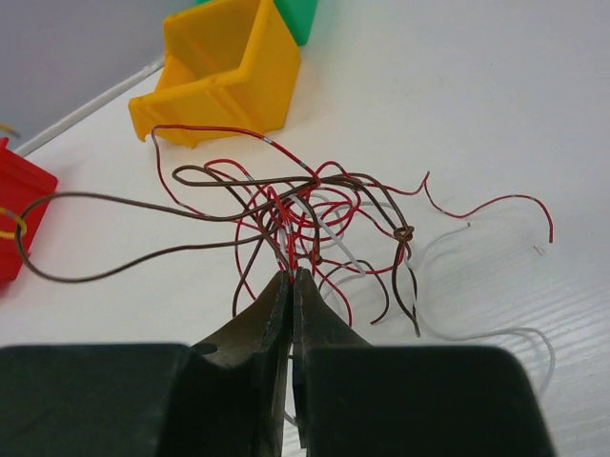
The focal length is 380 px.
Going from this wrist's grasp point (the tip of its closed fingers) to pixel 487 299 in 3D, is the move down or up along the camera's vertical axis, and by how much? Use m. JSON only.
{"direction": "down", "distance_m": 0.022}

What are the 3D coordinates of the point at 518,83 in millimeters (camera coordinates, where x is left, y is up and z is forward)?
(-162, 113, 285)

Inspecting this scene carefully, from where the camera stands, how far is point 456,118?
294 mm

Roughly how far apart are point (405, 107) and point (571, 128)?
0.122 meters

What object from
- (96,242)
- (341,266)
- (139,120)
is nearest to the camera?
(341,266)

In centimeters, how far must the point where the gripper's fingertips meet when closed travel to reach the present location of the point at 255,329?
6.2

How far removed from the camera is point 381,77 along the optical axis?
0.347 meters

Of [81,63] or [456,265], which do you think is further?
[81,63]

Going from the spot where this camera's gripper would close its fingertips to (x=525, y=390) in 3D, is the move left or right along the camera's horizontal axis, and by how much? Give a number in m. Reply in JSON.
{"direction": "right", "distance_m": 0.024}

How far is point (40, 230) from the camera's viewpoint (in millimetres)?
470

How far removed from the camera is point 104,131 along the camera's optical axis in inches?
20.39

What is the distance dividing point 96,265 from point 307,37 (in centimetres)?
33.6

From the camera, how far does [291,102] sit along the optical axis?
0.383m

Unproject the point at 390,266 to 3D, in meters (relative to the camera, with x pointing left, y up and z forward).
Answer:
(-0.058, -0.024, 0.261)

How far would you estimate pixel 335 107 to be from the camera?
354mm

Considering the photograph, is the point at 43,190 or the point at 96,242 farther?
the point at 43,190

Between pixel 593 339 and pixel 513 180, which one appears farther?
pixel 513 180

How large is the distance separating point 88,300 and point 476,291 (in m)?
0.355

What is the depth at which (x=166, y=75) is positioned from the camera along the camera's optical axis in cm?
42.8

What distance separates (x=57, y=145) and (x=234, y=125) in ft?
1.180

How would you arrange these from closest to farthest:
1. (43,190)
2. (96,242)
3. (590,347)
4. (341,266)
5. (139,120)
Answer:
(590,347), (341,266), (139,120), (96,242), (43,190)

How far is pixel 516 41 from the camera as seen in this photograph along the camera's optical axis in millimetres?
303

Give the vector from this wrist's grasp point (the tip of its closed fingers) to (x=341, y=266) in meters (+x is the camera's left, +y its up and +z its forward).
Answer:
(-0.030, -0.006, 0.125)

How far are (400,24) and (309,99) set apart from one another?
11.7cm

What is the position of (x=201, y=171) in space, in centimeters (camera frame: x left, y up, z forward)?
(10.9, 6.1, 38.9)

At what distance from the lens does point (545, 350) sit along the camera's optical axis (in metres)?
0.203

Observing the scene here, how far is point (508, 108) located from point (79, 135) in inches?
21.78
